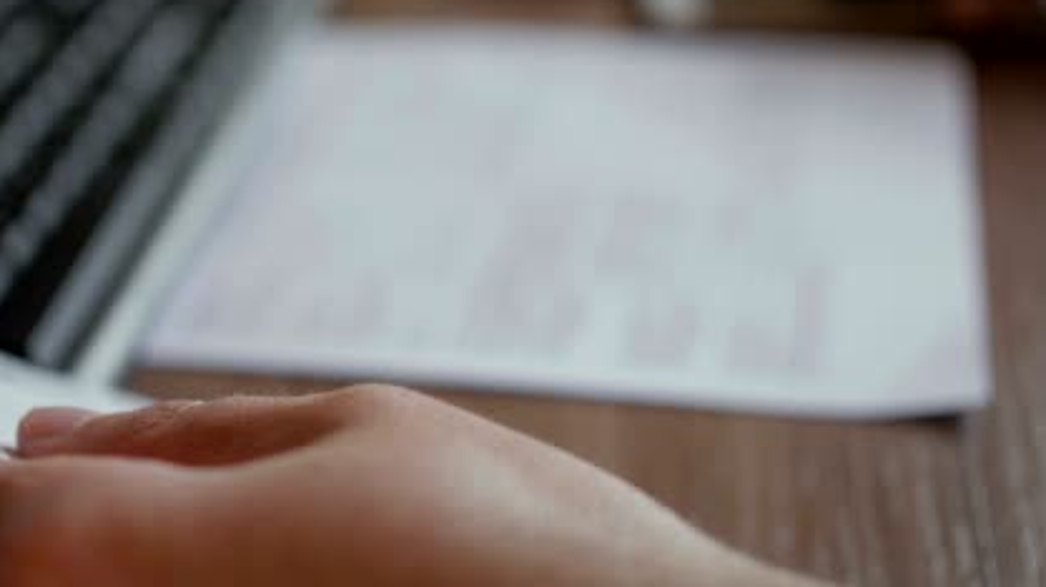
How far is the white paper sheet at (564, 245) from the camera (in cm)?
96.4
